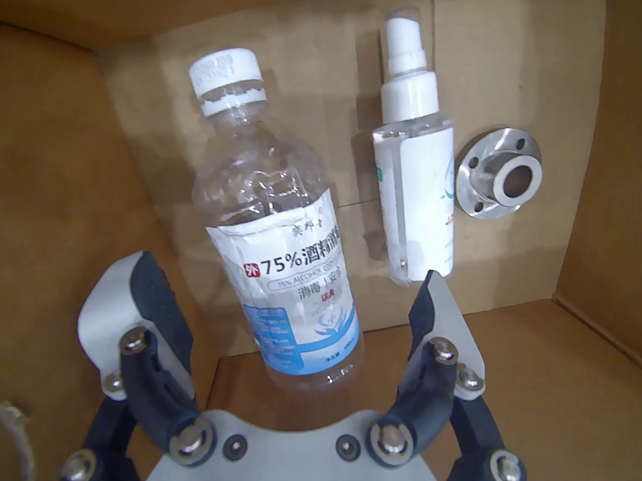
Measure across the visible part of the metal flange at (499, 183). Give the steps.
Physical span ~ 5.5 cm
Edge pixels: (499, 128), (499, 218)
Apparent span = 218 - 128 = 90 px
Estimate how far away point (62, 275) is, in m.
0.104
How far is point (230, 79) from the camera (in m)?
0.106
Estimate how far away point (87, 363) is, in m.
0.108
